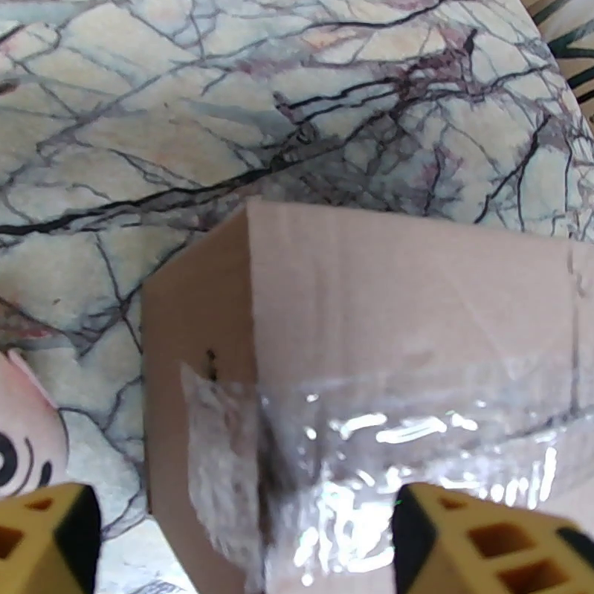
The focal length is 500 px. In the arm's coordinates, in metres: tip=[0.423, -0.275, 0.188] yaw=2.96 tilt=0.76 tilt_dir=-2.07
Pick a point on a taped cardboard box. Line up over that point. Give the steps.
Taped cardboard box: at (288, 296)
Spot straight below the gripper: (129, 423)
Offset right in the picture ≈ 0.019 m
Offset up in the picture ≈ 0.043 m
Picture right, in the arm's axes = (cos(yaw), sin(yaw)) = (cos(2.96), sin(2.96)) = (-0.984, 0.181)
Picture up, in the arm's axes = (-sin(yaw), cos(yaw)) = (-0.181, -0.984)
Move = offset right · picture right + offset up · picture up = 0.019 · (-0.984, 0.181) + 0.043 · (-0.181, -0.984) = (-0.026, -0.039) m
Target = tip + move = (0.423, -0.275) + (-0.026, -0.039) = (0.397, -0.314) m
Length of the move = √((-0.026)² + (-0.039)²) = 0.047 m
Lined up before the move (within 0.02 m)? 0.047 ≥ 0.02, so no
